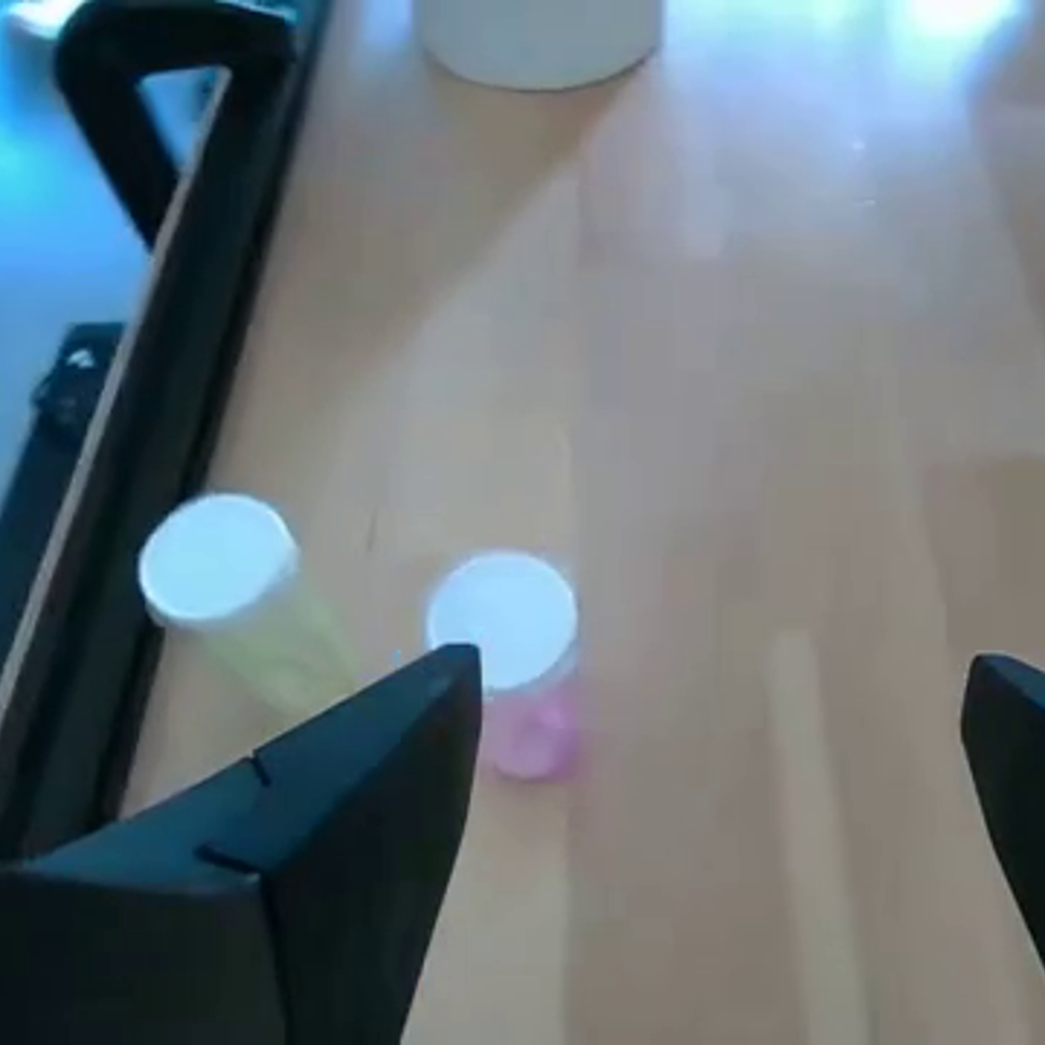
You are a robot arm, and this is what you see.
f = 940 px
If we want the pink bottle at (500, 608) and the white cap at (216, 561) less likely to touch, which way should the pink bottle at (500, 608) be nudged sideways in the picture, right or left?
right

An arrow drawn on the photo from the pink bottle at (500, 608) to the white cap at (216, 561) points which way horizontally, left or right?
left

